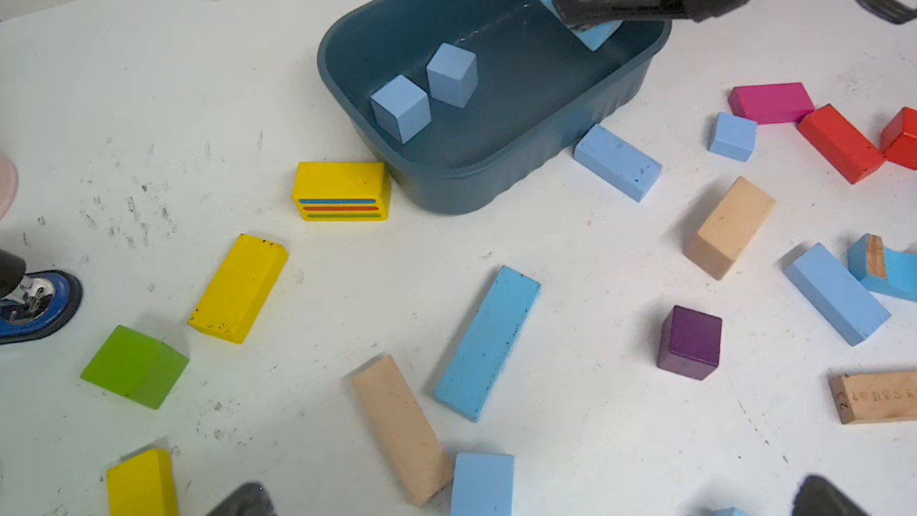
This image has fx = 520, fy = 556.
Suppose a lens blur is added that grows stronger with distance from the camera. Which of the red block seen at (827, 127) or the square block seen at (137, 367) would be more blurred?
The red block
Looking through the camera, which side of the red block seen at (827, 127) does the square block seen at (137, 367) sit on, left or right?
Left
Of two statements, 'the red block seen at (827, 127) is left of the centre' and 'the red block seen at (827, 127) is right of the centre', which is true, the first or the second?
The second
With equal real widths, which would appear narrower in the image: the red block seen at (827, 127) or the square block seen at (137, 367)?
The red block
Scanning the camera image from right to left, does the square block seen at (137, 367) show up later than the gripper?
Yes
